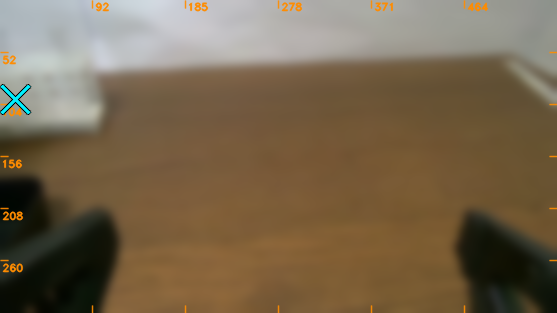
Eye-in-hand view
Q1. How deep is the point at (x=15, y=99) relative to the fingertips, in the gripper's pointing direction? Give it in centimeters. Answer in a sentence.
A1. It's 29.0 centimetres.

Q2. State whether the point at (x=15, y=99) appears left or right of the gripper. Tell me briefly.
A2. Left, no doubt.

